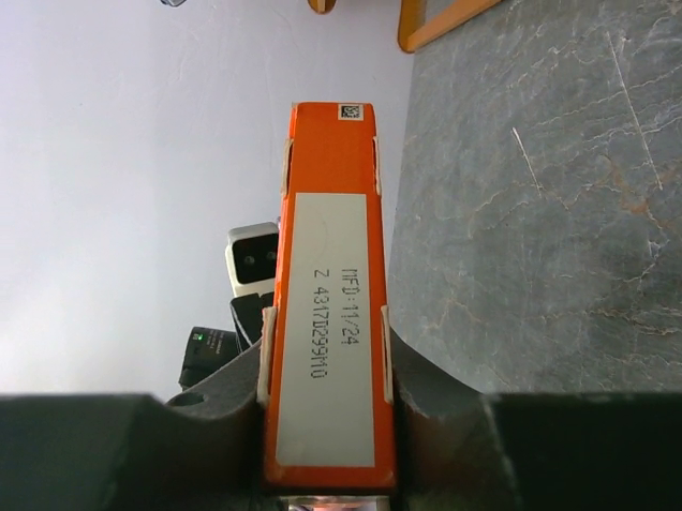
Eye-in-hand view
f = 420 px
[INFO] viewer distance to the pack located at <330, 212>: 9.7 cm
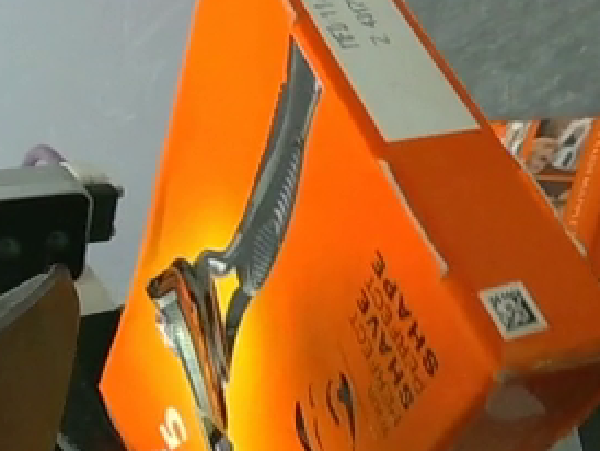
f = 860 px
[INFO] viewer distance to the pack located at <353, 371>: 13.9 cm
